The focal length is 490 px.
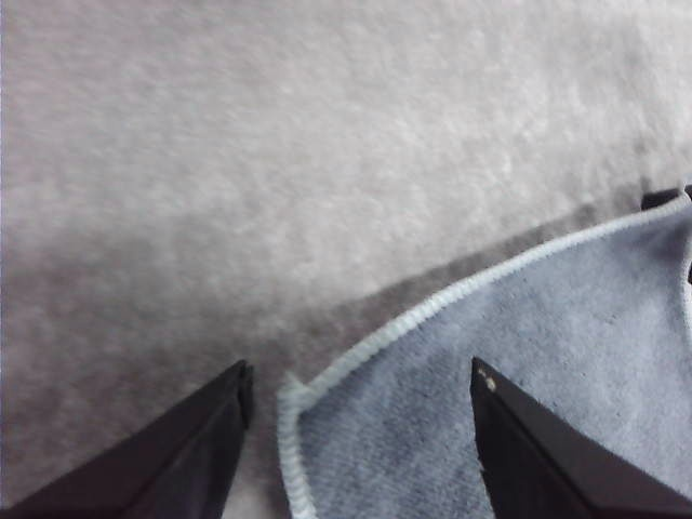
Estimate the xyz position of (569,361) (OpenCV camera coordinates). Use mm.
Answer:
(90, 44, 213)

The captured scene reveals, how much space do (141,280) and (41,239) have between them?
0.073 ft

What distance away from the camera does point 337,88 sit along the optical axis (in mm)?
162

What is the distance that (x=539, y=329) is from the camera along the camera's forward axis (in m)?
0.204

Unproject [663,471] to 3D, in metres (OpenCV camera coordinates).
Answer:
(0.151, 0.106, 0.245)

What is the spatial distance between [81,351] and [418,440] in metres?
0.100

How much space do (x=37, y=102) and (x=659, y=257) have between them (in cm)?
28.3

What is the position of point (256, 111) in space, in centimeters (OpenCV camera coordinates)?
(-3.0, -4.3, 14.4)

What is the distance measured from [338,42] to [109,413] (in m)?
0.130

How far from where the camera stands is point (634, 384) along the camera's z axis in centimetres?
24.1

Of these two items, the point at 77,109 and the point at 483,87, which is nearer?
the point at 77,109

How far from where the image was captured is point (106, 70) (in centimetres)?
12.1

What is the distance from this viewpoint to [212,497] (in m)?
0.100

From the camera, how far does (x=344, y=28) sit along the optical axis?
0.550 ft

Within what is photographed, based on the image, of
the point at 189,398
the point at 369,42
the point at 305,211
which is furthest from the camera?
the point at 369,42

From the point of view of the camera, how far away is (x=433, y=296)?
16.3cm

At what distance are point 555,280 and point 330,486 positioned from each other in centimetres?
13.5

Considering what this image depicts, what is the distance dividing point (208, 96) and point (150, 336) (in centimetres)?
6.6

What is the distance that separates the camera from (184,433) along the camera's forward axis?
89 millimetres

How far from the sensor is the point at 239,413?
4.43 inches

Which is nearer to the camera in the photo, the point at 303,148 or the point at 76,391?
the point at 76,391

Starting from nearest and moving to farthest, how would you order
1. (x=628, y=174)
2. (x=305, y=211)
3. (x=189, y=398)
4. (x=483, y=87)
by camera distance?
(x=189, y=398) < (x=305, y=211) < (x=483, y=87) < (x=628, y=174)

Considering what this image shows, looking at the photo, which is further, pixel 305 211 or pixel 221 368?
pixel 305 211
